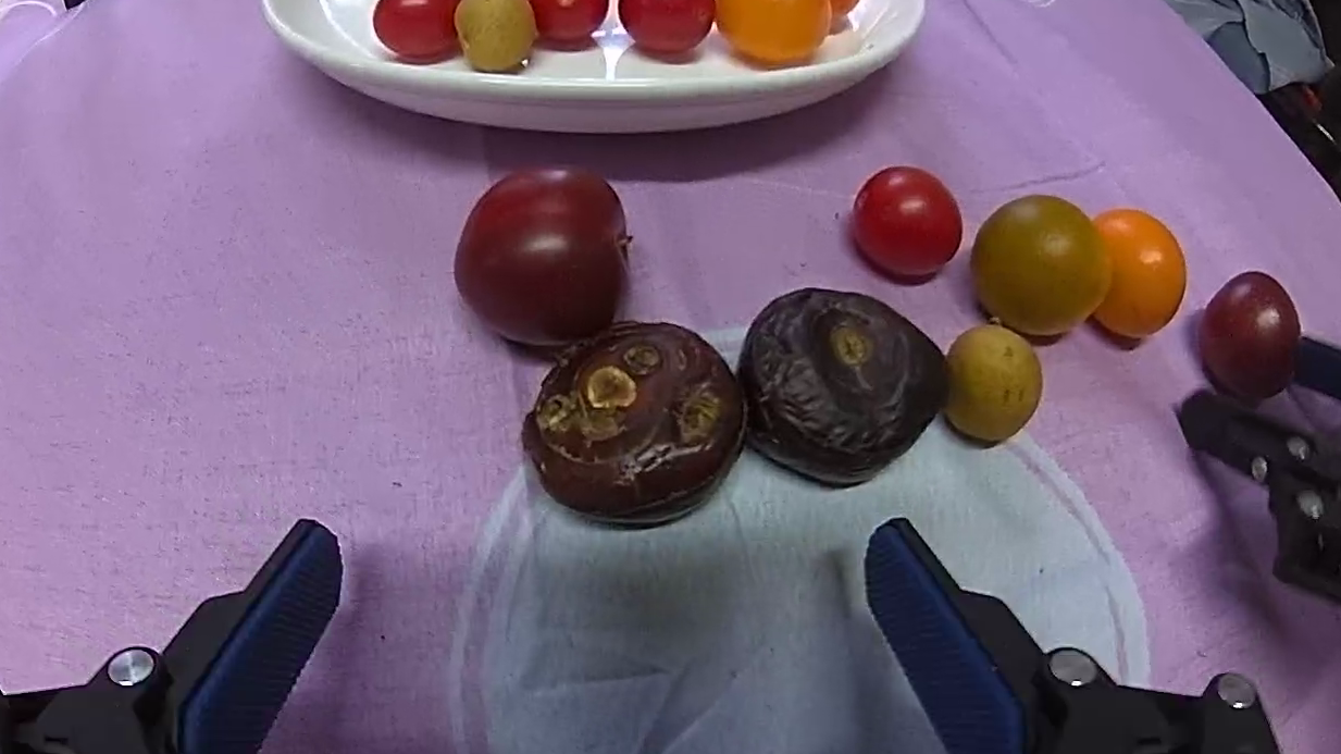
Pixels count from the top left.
The real width of the dark brown fruit at (632, 432) is roughly 4cm.
The nearer to the camera, of the dark brown fruit at (632, 432) and the purple cloth at (131, 309), is the dark brown fruit.
